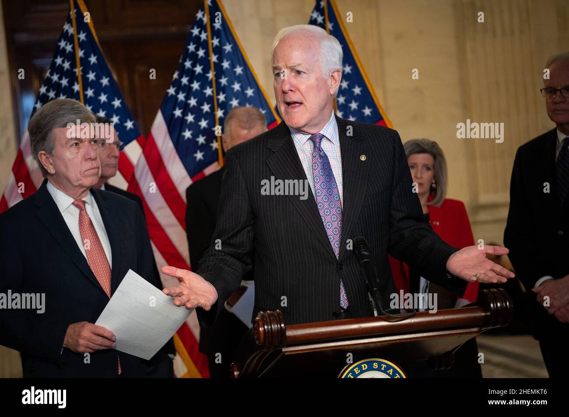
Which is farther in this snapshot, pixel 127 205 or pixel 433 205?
pixel 433 205

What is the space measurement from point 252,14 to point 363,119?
1.78 m

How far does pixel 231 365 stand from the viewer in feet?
6.20

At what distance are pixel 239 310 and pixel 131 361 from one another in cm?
114

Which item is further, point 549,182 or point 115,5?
point 115,5

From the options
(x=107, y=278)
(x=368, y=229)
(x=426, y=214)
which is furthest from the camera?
(x=426, y=214)

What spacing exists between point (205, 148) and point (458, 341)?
333 centimetres

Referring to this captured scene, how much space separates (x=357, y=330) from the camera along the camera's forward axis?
5.28 ft

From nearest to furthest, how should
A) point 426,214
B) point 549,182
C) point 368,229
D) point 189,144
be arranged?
point 368,229, point 549,182, point 426,214, point 189,144

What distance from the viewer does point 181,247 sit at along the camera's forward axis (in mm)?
4742

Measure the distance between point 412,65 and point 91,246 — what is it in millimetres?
4461

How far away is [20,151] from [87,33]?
102 centimetres

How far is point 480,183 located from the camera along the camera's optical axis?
249 inches

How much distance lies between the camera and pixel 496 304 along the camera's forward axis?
1.71 metres

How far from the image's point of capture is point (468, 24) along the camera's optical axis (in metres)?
6.29

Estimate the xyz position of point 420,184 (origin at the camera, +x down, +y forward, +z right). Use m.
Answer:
(-0.14, 3.90, 0.82)

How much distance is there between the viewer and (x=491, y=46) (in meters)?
6.25

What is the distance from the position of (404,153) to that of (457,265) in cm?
54

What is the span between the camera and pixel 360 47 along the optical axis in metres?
6.27

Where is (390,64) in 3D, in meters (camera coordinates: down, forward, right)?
(-1.41, 6.30, 1.04)

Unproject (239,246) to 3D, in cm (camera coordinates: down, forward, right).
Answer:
(14, 228, -16)

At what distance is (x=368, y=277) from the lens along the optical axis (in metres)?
1.75

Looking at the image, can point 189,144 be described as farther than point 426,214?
Yes
